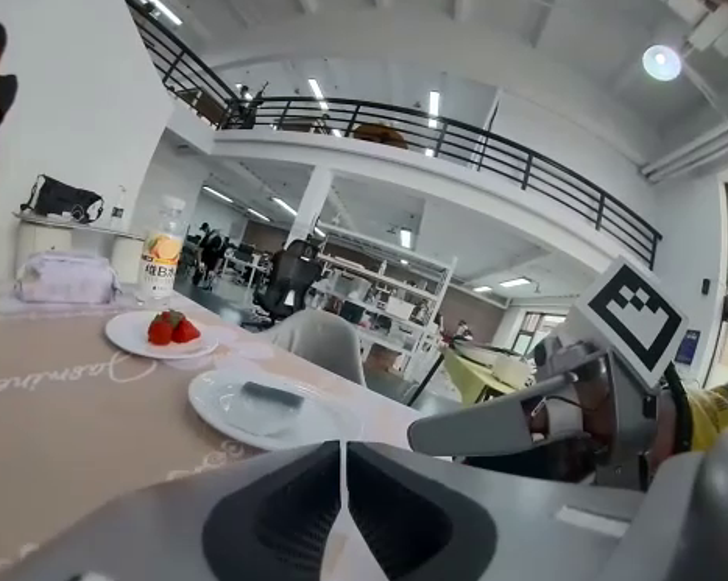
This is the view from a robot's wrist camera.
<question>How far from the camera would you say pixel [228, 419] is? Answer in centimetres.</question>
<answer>~15.1 cm</answer>
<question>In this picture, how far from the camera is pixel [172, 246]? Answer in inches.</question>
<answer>~12.7 in</answer>
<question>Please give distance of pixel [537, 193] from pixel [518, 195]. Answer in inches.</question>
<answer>~18.4 in</answer>
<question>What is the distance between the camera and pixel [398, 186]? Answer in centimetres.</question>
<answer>~305.2 cm</answer>
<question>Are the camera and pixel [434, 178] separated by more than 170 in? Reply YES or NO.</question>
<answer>NO</answer>
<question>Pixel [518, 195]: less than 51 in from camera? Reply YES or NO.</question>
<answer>NO</answer>
